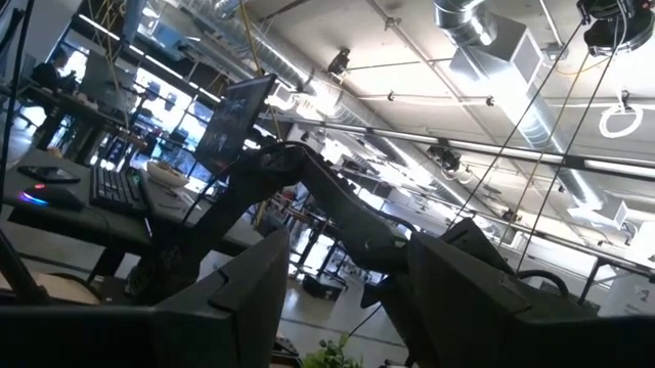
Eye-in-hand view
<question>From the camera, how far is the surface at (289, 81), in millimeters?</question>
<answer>4931mm</answer>
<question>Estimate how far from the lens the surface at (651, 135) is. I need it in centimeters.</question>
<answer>271.8cm</answer>
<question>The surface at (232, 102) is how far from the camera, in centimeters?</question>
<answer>127.8cm</answer>
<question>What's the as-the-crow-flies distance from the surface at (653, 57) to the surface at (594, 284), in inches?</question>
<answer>80.6in</answer>
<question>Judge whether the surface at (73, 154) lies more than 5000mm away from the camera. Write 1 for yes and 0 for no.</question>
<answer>0</answer>
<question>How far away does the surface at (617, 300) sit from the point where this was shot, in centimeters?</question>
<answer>309.6cm</answer>
